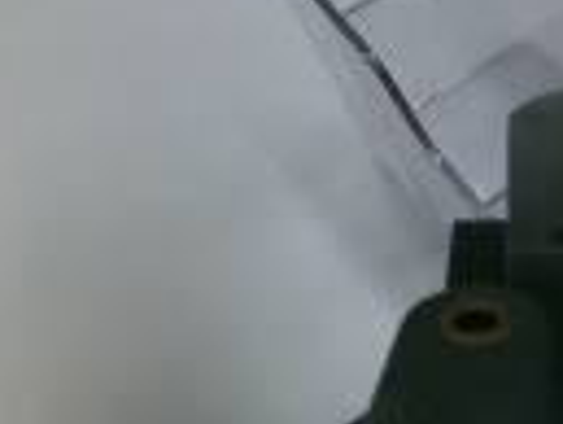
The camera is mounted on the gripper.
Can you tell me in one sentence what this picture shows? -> A blurry close-up shows a plain pale grey surface with part of a clear plastic container at the top right and a dark gripper with a brass-coloured ring at the lower right.
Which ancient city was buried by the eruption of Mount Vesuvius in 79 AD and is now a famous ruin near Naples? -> Pompeii
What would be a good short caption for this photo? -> Clear plastic container beside a dark gripper
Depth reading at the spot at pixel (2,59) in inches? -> 13.5 inches
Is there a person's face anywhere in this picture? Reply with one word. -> No
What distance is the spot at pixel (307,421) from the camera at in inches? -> 9.5 inches
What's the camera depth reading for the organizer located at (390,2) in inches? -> 6.8 inches
